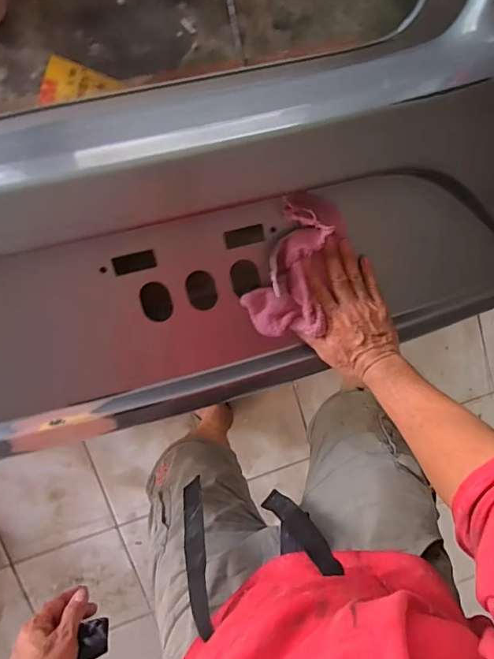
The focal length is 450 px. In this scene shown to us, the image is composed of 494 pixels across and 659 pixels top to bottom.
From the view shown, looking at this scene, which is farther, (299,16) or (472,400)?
(472,400)

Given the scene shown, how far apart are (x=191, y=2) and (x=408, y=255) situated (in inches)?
23.37

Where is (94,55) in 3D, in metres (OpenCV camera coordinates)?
(-0.191, -0.347, 0.565)

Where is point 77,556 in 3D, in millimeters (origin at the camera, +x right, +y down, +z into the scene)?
(-470, 635, 1345)

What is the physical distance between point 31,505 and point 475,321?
1.357 meters

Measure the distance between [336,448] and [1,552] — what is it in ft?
3.554

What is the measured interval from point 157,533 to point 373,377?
1.295ft

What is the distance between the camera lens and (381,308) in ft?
1.832

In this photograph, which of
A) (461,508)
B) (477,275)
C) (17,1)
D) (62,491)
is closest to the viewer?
(461,508)

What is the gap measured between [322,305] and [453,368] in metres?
0.906

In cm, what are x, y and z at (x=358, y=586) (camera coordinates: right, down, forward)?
(10.1, 22.7, 40.2)

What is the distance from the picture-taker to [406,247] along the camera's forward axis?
35.32 inches

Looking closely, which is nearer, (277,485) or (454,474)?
(454,474)

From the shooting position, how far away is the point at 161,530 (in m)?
0.677

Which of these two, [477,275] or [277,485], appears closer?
[477,275]

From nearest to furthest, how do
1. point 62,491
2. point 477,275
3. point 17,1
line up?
point 17,1 → point 477,275 → point 62,491

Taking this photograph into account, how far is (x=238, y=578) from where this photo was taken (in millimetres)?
561

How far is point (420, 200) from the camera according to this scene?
2.821ft

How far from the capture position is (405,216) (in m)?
0.885

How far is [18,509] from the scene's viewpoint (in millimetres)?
1287

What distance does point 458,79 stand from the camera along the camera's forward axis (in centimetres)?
59.4

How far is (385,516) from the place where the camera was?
1.814 feet

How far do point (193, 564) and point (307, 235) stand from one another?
406 mm
